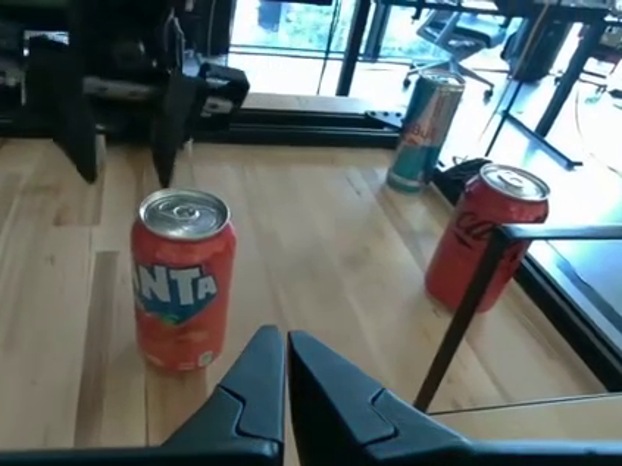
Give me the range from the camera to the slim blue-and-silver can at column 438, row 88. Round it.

Close to 51 centimetres.

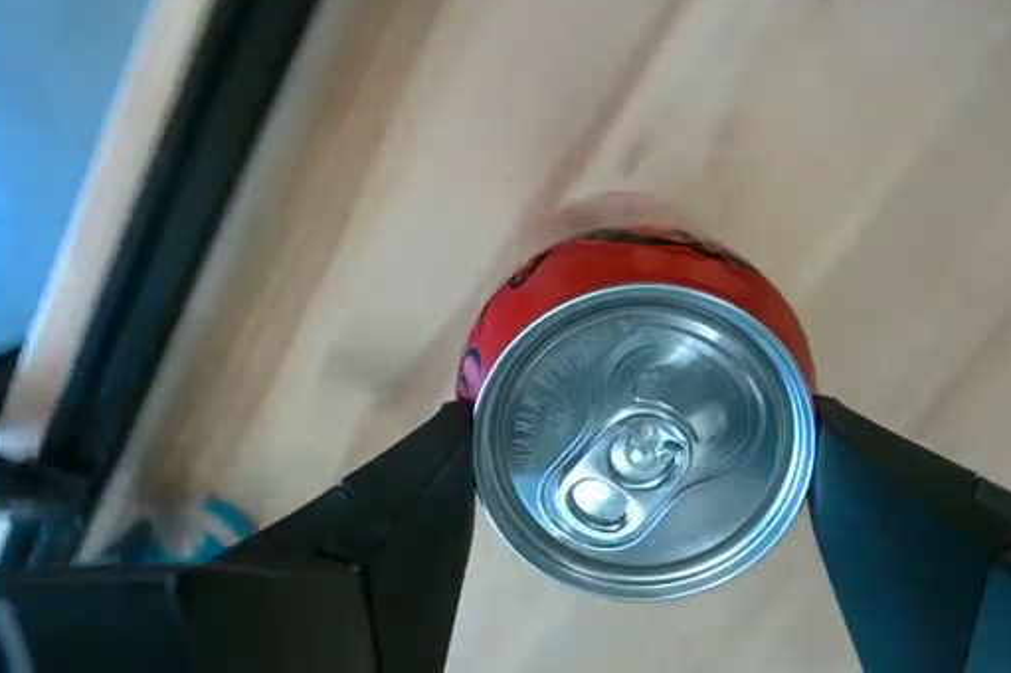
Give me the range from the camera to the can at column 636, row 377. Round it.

Close to 9 centimetres.

